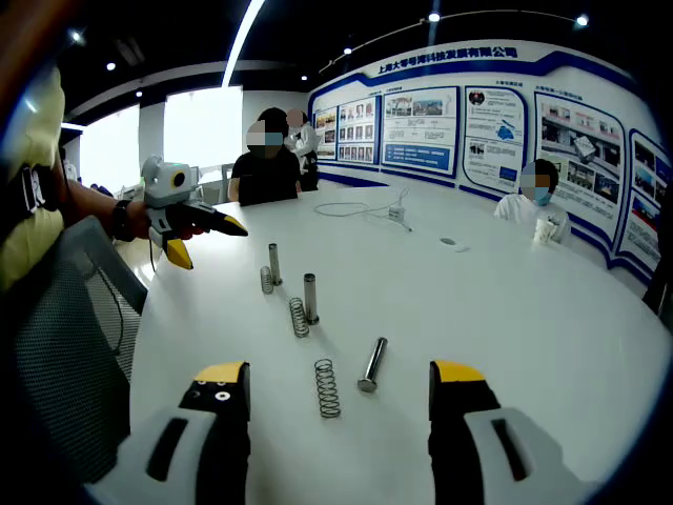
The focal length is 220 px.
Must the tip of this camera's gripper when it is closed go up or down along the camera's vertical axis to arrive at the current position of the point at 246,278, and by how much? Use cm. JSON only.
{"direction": "up", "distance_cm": 3.4}

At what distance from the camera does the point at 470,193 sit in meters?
1.911

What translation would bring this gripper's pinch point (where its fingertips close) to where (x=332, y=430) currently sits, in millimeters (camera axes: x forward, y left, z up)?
(2, 10, -64)

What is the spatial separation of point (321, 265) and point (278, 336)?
0.159 meters

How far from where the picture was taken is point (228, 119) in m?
3.425

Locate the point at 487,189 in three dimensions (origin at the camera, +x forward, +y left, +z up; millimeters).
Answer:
(1735, -1428, 678)

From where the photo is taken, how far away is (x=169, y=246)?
17.8 centimetres

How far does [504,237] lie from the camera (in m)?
0.543

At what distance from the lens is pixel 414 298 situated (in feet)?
0.924

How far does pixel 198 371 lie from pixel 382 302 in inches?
8.87

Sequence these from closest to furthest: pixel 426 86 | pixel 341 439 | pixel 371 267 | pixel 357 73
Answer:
pixel 341 439 → pixel 371 267 → pixel 426 86 → pixel 357 73

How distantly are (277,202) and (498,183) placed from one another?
1975 mm

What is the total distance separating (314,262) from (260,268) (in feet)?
0.297

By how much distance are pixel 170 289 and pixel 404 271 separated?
37.3cm

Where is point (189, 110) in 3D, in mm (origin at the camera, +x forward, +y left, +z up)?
(2817, 2919, 2886)

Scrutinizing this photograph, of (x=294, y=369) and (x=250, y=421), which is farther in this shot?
(x=294, y=369)

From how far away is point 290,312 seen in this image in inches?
9.82

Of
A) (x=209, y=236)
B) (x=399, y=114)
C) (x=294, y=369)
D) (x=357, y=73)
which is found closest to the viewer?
(x=294, y=369)

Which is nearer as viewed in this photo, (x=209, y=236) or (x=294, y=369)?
(x=294, y=369)

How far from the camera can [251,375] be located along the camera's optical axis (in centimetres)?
16.8

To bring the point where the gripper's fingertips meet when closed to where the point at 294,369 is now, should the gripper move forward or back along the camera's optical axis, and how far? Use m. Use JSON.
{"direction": "forward", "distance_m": 0.053}

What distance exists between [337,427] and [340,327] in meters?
0.113

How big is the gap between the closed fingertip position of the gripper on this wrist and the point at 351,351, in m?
0.081

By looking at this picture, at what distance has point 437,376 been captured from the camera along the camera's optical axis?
0.116 meters

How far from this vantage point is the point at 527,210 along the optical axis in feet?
2.866

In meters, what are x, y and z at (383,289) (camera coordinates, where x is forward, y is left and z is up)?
(0.298, -0.059, -0.041)

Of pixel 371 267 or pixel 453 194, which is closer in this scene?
pixel 371 267
